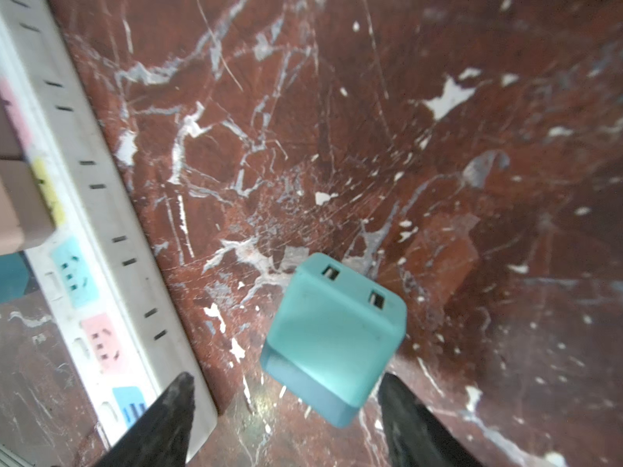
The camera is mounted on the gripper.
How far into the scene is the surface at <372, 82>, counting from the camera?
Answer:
Roughly 9.3 centimeters
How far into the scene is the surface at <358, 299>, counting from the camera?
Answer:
Roughly 8.9 centimeters
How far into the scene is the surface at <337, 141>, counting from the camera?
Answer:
Roughly 10.1 centimeters
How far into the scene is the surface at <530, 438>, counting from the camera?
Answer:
Roughly 10.2 centimeters
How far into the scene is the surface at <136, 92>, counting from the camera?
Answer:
Roughly 12.9 centimeters
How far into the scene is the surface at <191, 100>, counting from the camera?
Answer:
Roughly 11.9 centimeters
